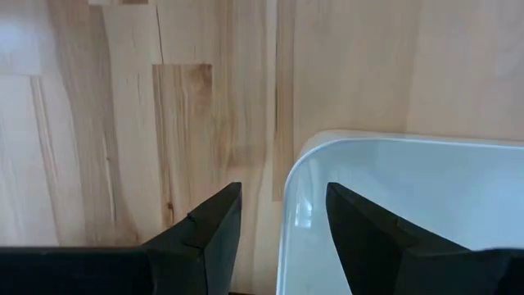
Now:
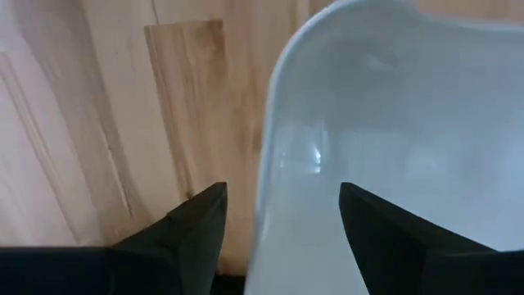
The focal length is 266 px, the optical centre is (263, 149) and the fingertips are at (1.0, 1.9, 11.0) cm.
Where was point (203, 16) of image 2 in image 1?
[197, 61]
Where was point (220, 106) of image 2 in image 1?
[203, 129]
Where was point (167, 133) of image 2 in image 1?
[158, 149]
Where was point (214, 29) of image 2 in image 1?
[204, 70]
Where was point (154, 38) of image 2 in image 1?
[158, 73]
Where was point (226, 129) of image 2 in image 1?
[207, 149]
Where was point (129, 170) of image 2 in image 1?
[121, 182]
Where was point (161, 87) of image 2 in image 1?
[159, 111]
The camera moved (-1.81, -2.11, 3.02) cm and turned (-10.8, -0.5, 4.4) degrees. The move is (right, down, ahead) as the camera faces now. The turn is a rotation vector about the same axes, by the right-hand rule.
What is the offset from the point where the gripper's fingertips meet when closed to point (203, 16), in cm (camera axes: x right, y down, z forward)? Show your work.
Match in image 1: (197, 61)
Lens distortion: small
Corrected for the turn = (197, 61) rotated by (10.8, 0.5, -4.4) degrees = (185, 7)
Shift in x = 185 - 203 = -18 px
Pixels from centre = 185 - 263 = -78 px
Depth = (focal length × move right - pixels from centre × move ahead) / shift = (266 × (-1.81) - (-78) × 3.02) / (-18) = (-481.46 - (-235.56)) / (-18) = -245.9 / (-18) = 13.7 cm
Right of the camera = (x - centre x) × depth / focal length = (203 - 263) × 13.7 / 266 = -3.1 cm
Down from the camera = (y - centre y) × depth / focal length = (16 - 149) × 13.7 / 266 = -6.8 cm
From the fingertips = (right, down, depth) - fingertips = (-3.1, -6.8, 13.7) - (1.0, 1.9, 11.0) = (-4.1, -8.7, 2.7) cm
Would the fingertips close on that exact spot? no
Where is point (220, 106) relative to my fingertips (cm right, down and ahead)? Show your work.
Match in image 1: (203, 129)
Lens distortion: small
Corrected for the turn = (203, 129) rotated by (10.8, 0.5, -4.4) degrees = (200, 82)
Shift in y = 82 - 106 = -24 px
Pixels from centre = 82 - 149 = -67 px
Depth = (focal length × move down - pixels from centre × move ahead) / shift = (266 × (-2.11) - (-67) × 3.02) / (-24) = (-561.26 - (-202.34)) / (-24) = -358.92 / (-24) = 15.0 cm
Right of the camera = (x - centre x) × depth / focal length = (220 - 263) × 15.0 / 266 = -2.4 cm
Down from the camera = (y - centre y) × depth / focal length = (106 - 149) × 15.0 / 266 = -2.4 cm
From the fingertips = (right, down, depth) - fingertips = (-2.4, -2.4, 15.0) - (1.0, 1.9, 11.0) = (-3.4, -4.3, 4.0) cm
Would the fingertips close on that exact spot? no
